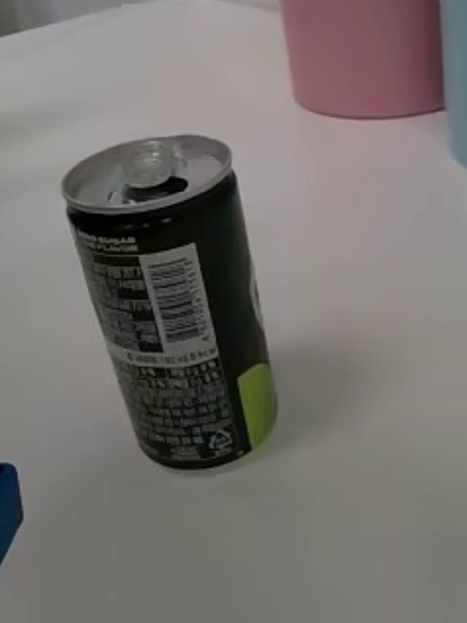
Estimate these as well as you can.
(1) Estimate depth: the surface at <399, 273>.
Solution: about 35.3 cm
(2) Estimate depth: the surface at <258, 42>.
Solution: about 73.6 cm
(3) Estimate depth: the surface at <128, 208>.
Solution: about 21.4 cm
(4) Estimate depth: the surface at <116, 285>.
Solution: about 22.9 cm
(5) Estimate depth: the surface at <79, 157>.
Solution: about 54.5 cm
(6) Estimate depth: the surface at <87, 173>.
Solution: about 24.1 cm
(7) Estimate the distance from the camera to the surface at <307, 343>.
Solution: about 32.0 cm
